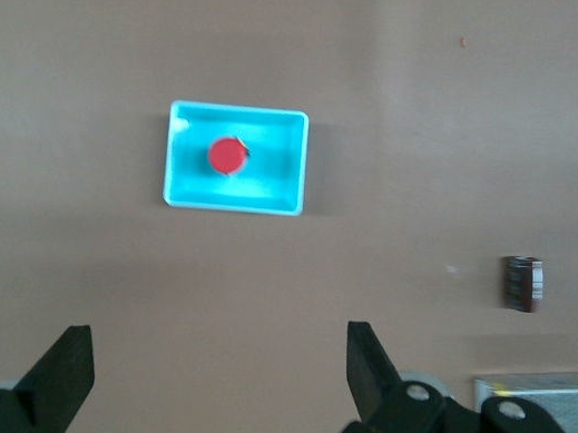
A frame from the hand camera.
**Question:** How much does the wrist need to advance for the fingertips to be even with the red button in m?
**Answer:** about 0.286 m

**Question:** Check whether the end effector's approach axis comes within 0.03 m of the red button.
**Answer:** no

